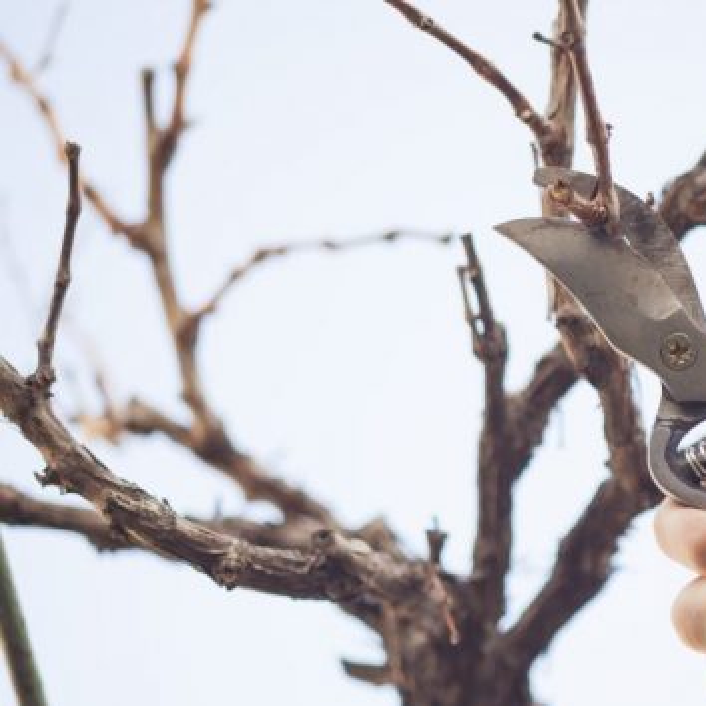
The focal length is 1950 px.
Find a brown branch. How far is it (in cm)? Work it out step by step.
Location: (489, 437)
Endpoints: (469, 238), (497, 617)
Span in pixels = √((497 − 469)² + (617 − 238)²) = 380 px
Physical span ≈ 13.2 cm
Depth = focal length × physical span / span in pixels = 1950 × 13.2 / 380 = 67.7 cm
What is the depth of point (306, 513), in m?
0.761
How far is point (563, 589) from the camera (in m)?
0.689
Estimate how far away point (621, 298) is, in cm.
54.9
